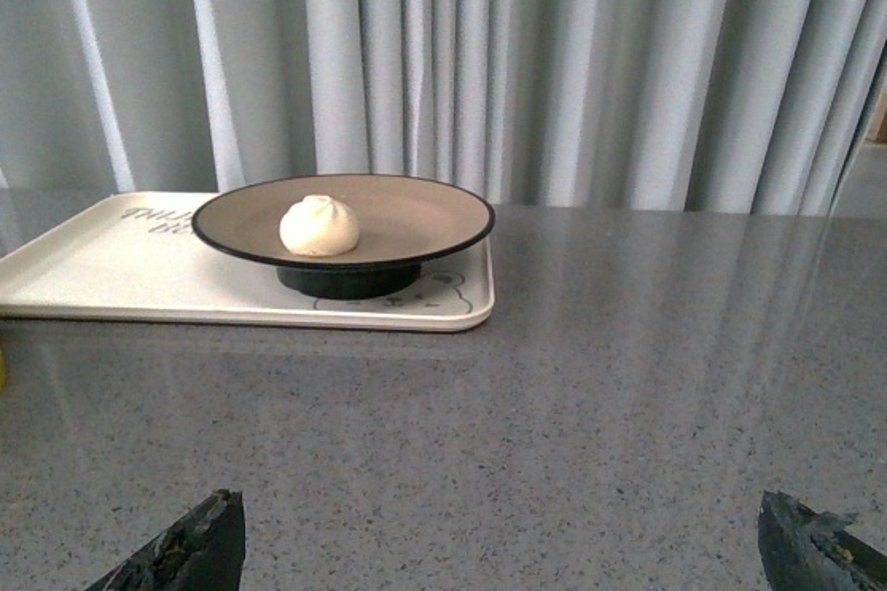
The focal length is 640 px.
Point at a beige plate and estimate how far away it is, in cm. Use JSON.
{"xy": [413, 220], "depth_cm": 54.9}
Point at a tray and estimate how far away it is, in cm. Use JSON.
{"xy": [126, 260], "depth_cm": 53.3}
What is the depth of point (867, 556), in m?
0.082
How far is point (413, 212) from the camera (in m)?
0.556
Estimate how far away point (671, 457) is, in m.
0.319
